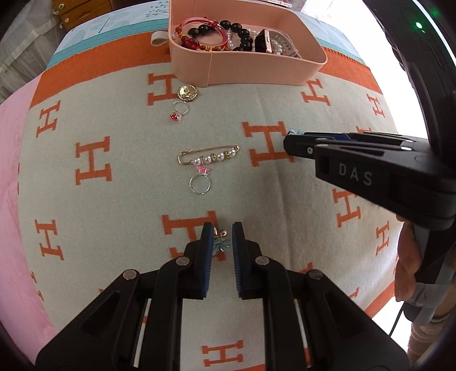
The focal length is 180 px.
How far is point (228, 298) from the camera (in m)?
0.14
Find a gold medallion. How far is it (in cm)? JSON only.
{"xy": [187, 93], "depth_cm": 15.4}
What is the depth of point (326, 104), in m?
0.19
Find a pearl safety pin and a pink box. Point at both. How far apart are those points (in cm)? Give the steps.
Pearl safety pin: pixel (230, 151), depth ≈ 15.2 cm
Pink box: pixel (195, 67), depth ≈ 13.2 cm
Offset across the image ≈ 8.1 cm
Depth offset = 15.2 - 13.2 = 2.0 cm
Straight-line distance = sqrt(offset across the image^2 + depth offset^2) = sqrt(8.1^2 + 2.0^2) = 8.3 cm
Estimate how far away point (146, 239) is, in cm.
13.3
